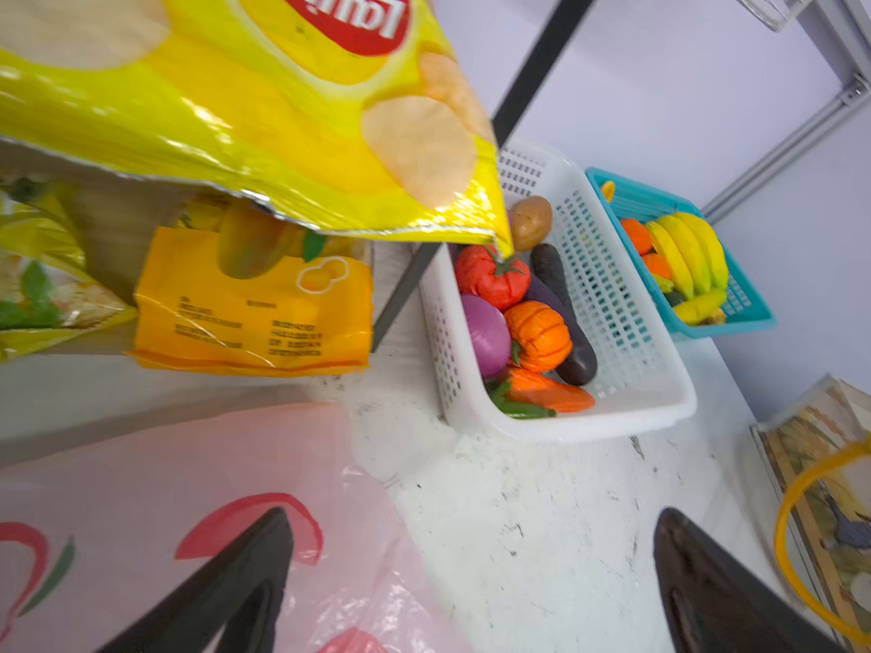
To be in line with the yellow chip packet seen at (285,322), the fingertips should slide 12 centimetres left.
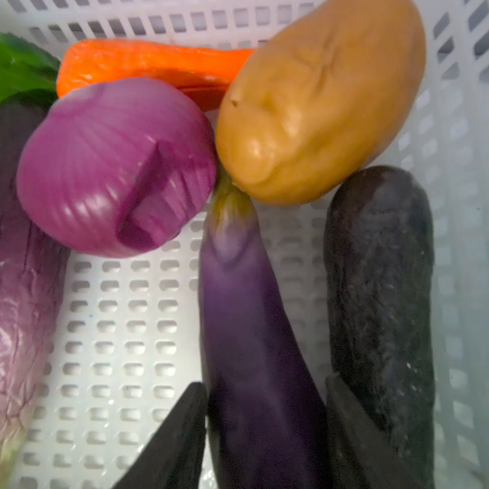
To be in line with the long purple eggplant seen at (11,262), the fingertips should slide 10 centimetres left.
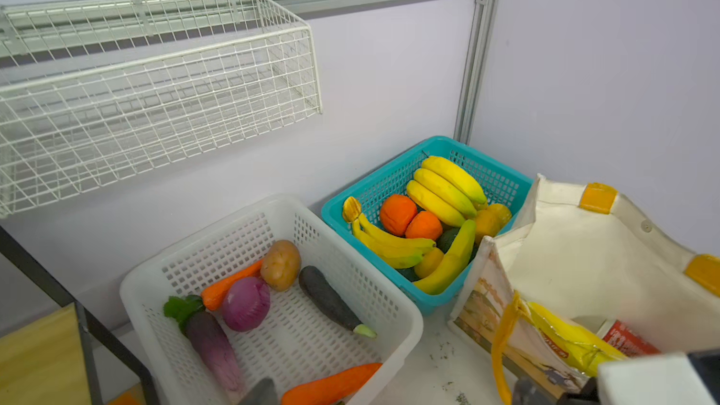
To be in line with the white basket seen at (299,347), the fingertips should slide 14 centimetres left.
